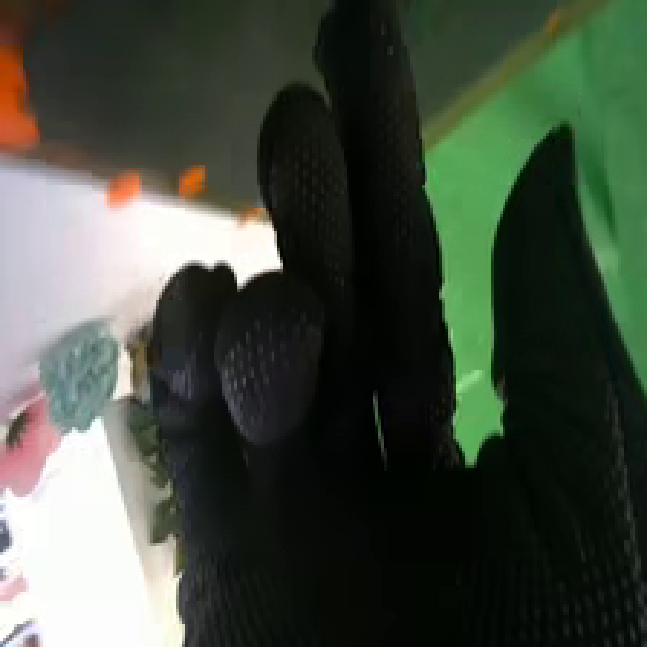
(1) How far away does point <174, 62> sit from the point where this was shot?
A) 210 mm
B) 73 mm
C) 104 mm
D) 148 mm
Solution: C
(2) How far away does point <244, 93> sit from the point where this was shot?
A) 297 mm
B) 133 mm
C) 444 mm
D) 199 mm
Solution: B
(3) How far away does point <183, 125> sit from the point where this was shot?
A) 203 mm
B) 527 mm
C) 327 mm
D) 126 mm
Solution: D
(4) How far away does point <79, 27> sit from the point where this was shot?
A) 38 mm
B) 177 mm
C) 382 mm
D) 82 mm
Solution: D
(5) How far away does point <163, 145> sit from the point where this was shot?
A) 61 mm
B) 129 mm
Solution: B
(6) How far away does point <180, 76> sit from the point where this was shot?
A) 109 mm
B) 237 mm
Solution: A
